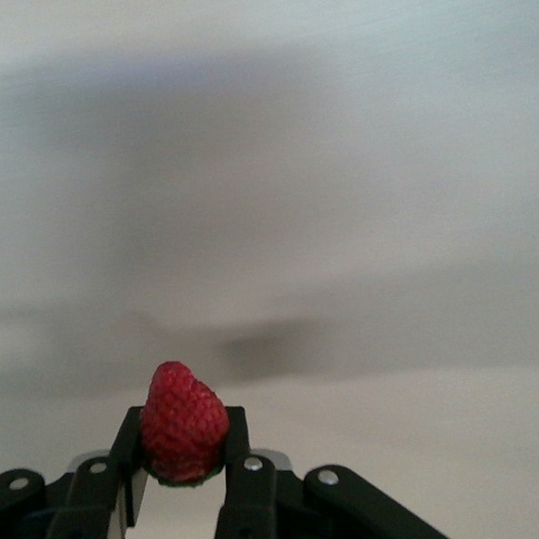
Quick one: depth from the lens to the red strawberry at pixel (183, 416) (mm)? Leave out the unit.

130

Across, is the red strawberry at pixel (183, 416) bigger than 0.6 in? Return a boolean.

true

